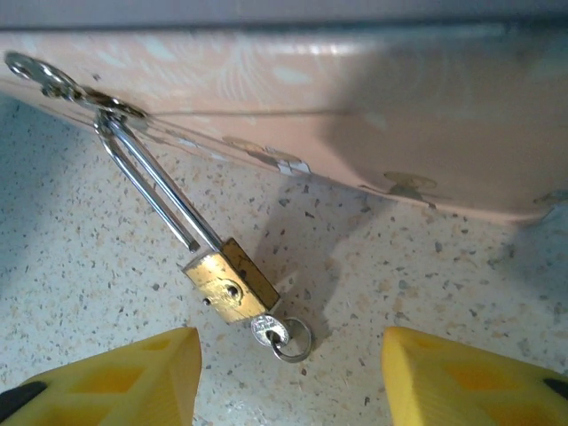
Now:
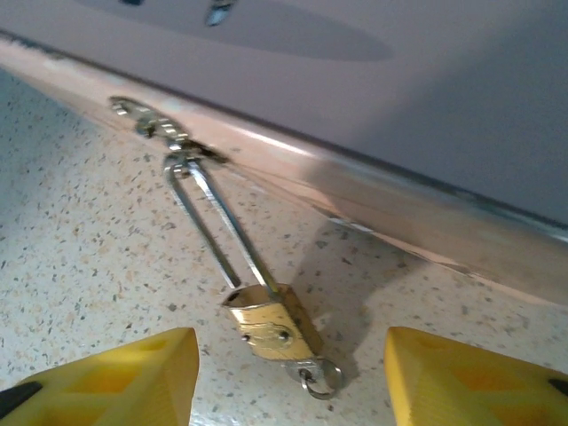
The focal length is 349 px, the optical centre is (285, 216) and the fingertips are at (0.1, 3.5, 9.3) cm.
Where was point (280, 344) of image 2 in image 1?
[233, 301]
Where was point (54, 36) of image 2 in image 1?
out of view
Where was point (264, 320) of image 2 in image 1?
[211, 276]
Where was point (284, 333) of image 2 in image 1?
[231, 287]
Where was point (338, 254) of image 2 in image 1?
[301, 209]
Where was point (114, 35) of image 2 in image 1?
out of view
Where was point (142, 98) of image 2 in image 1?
[13, 47]
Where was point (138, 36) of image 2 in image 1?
out of view
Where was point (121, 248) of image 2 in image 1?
[112, 238]
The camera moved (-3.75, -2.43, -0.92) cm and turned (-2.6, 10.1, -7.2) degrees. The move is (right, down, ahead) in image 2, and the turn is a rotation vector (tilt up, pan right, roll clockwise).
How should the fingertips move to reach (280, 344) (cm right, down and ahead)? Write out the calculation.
In image 1: (233, 301)
Lens distortion: small
Without the rotation = (233, 301) rotated by (2.6, -10.1, 7.2) degrees = (159, 277)
Disparity in x = 159 − 280 = -121 px
Pixels from centre = 159 − 285 = -126 px
Depth = (focal length × move right − pixels from centre × move ahead) / disparity = (349 × (-3.75) − (-126) × (-0.92)) / (-121) = (-1308.75 − 115.92) / (-121) = -1424.67 / (-121) = 11.8 cm
Right of the camera = (x − centre x) × depth / focal length = (280 − 285) × 11.8 / 349 = -0.2 cm
Down from the camera = (y − centre y) × depth / focal length = (344 − 216) × 11.8 / 349 = 4.3 cm
From the fingertips = (right, down, depth) − fingertips = (-0.2, 4.3, 11.8) − (0.1, 3.5, 9.3) = (-0.3, 0.8, 2.5) cm
Is that point where the fingertips would close? no
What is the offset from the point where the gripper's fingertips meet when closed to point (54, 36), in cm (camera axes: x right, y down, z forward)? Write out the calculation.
In image 1: out of view, so can't triangulate
Depth by eye ≈ 8.2 cm
Right of the camera = (x − centre x) × depth / focal length = (54 − 285) × 8.2 / 349 = -5.4 cm
Down from the camera = (y − centre y) × depth / focal length = (36 − 216) × 8.2 / 349 = -4.2 cm
From the fingertips = (right, down, depth) − fingertips = (-5.4, -4.2, 8.2) − (0.1, 3.5, 9.3) = (-5.5, -7.7, -1.1) cm
Is that point where the fingertips would close? no
